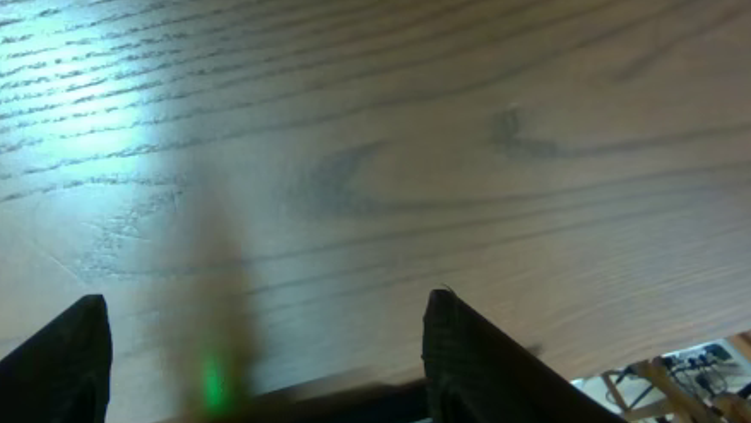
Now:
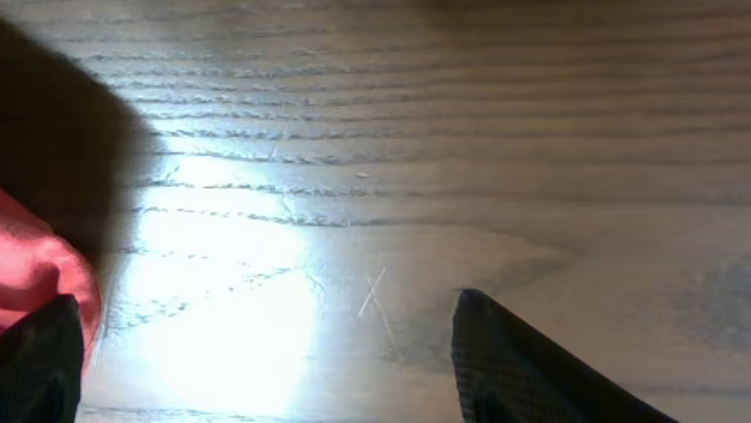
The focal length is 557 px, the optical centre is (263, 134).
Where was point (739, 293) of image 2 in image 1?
[332, 180]
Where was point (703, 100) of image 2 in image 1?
[245, 55]
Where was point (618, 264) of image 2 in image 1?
[229, 183]
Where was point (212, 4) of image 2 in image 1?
out of view
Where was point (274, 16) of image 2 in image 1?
out of view
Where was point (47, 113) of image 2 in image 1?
out of view
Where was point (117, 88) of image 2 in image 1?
out of view
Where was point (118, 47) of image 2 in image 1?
out of view
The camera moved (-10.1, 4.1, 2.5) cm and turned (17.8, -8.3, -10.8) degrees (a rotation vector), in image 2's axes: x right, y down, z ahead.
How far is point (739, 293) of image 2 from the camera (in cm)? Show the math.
Match in image 1: (332, 180)
Lens distortion: small
Without the rotation = (332, 180) rotated by (-17.8, 8.3, 10.8) degrees = (397, 391)
Parallax in x = 397 - 739 = -342 px
Pixels from centre = 397 - 263 = 134 px
Depth = (focal length * move right - pixels from centre * move ahead) / parallax = (557 * (-10.1) - 134 * 2.5) / (-342) = (-5625.7 - 335) / (-342) = -5960.7 / (-342) = 17.4 cm
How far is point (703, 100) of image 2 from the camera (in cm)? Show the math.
Match in image 1: (245, 55)
Lens distortion: small
Without the rotation = (245, 55) rotated by (-17.8, 8.3, 10.8) degrees = (325, 235)
Parallax in x = 325 - 703 = -378 px
Pixels from centre = 325 - 263 = 62 px
Depth = (focal length * move right - pixels from centre * move ahead) / parallax = (557 * (-10.1) - 62 * 2.5) / (-378) = (-5625.7 - 155) / (-378) = -5780.7 / (-378) = 15.3 cm
